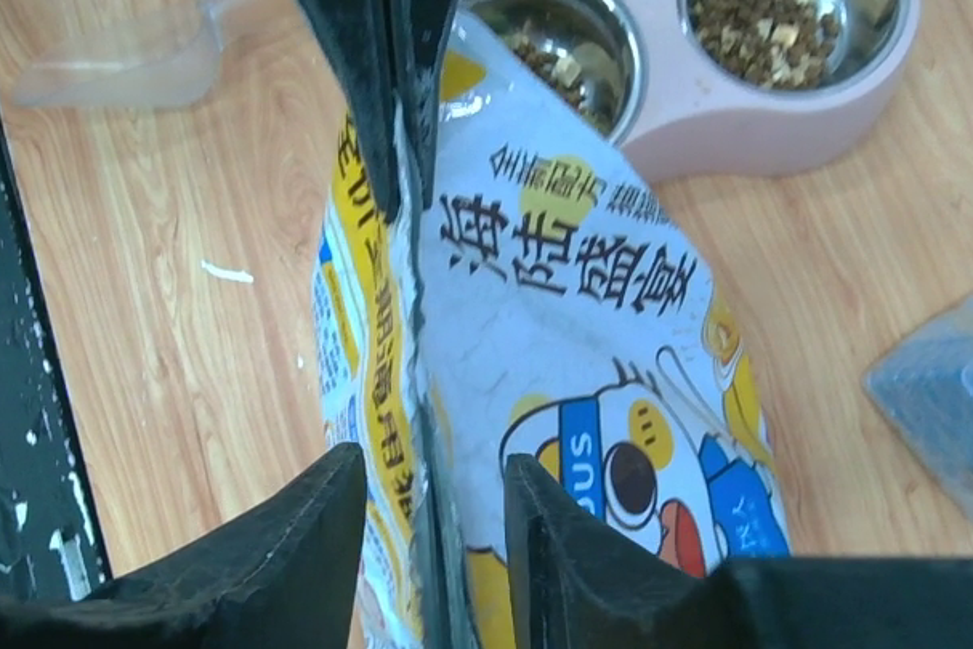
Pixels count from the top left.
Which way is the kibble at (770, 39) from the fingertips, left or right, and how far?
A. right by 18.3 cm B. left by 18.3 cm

A. right by 18.3 cm

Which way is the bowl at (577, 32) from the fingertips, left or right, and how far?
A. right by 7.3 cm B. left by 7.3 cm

A. right by 7.3 cm

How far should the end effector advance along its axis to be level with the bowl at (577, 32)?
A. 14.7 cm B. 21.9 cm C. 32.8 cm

C. 32.8 cm

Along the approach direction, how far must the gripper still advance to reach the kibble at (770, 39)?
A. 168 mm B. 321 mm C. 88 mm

B. 321 mm

